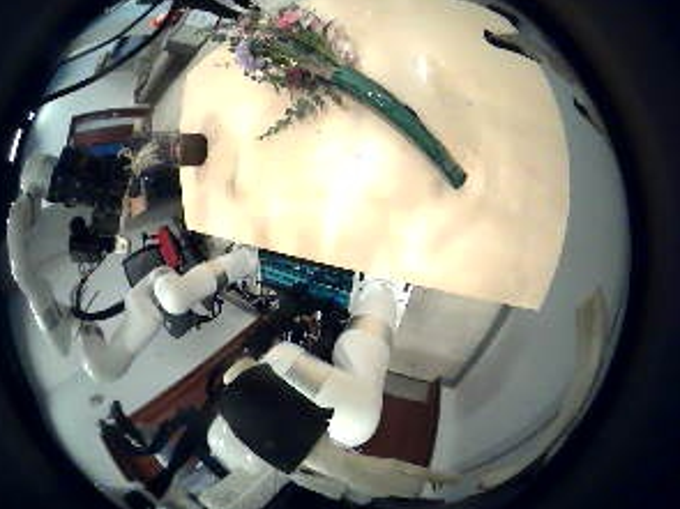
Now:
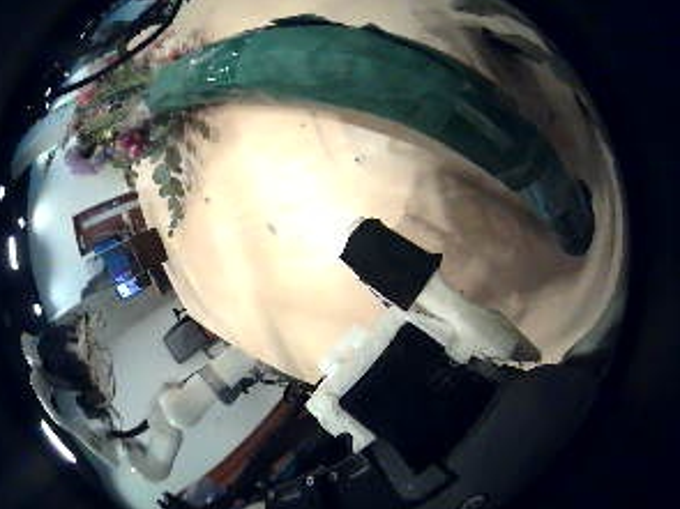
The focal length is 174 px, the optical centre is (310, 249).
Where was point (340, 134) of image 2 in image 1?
[398, 138]
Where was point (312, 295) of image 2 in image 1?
[362, 188]
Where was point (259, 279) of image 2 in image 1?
[333, 177]
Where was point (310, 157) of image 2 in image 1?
[386, 139]
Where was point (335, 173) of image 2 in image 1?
[392, 147]
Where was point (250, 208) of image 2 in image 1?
[350, 144]
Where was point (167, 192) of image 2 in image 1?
[294, 113]
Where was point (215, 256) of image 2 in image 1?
[299, 161]
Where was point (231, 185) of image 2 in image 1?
[344, 131]
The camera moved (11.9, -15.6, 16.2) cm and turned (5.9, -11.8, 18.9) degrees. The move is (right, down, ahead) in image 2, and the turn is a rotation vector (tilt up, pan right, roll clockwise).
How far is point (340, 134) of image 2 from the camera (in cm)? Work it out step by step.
Match in image 1: (398, 138)
Lens distortion: too large to triangulate
Depth by eye: about 7.7 cm
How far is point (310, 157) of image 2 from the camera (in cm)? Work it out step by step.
Match in image 1: (386, 139)
Lens distortion: too large to triangulate
Depth by eye: about 9.1 cm
